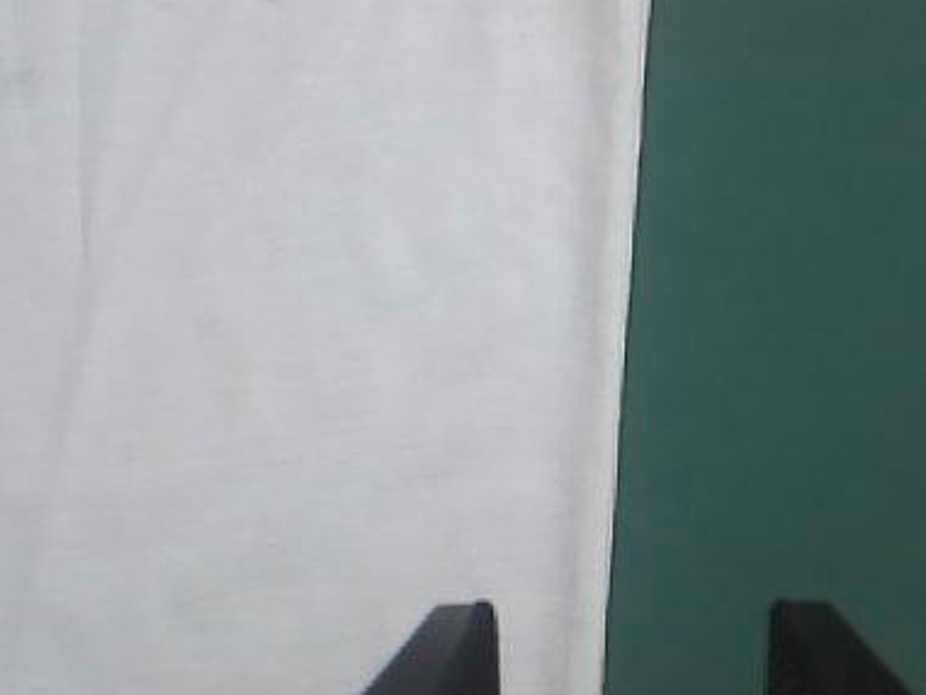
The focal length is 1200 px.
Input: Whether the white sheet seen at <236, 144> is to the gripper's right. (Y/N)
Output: N
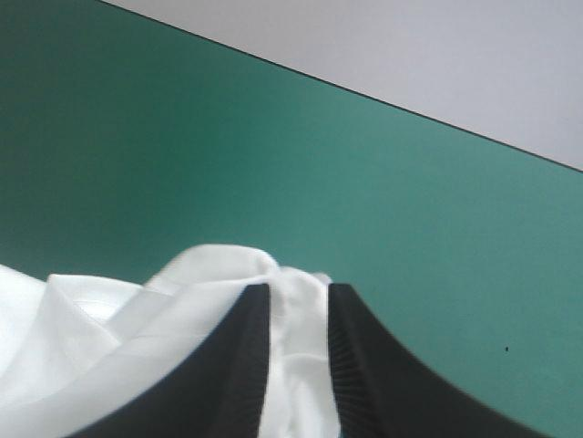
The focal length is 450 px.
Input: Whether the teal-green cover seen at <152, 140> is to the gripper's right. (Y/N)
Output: N
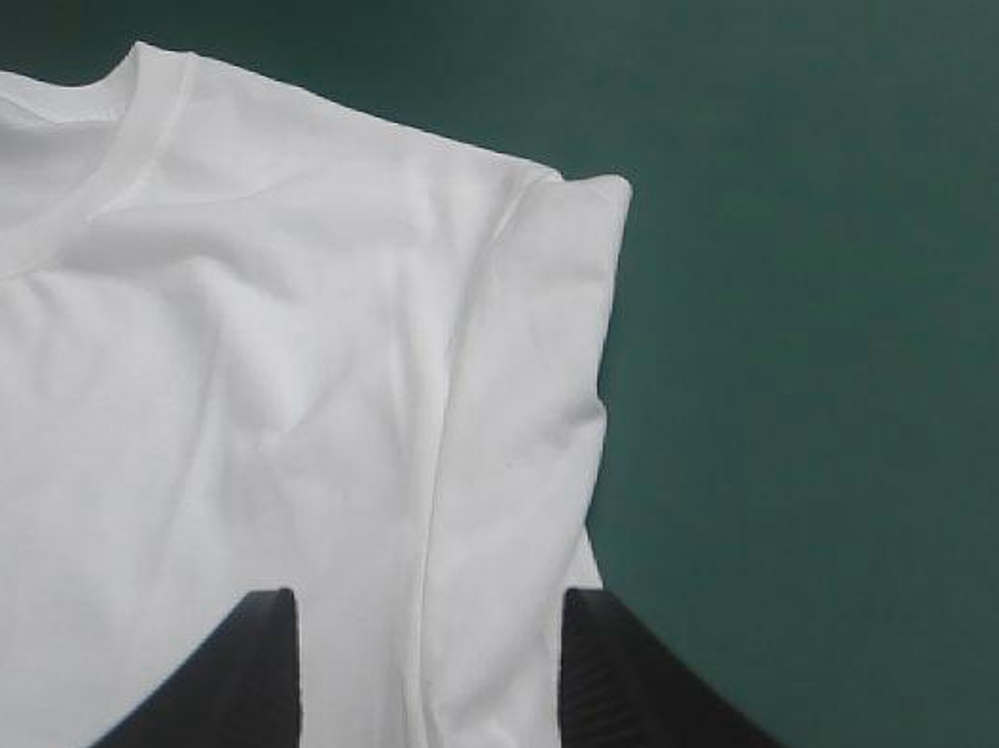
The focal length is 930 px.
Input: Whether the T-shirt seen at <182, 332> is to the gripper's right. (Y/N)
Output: N
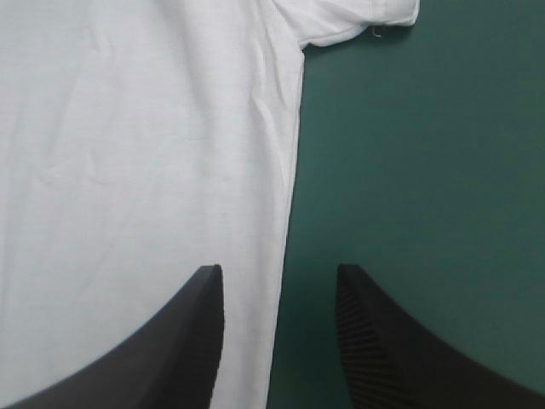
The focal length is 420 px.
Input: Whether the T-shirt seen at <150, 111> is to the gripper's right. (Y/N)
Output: N
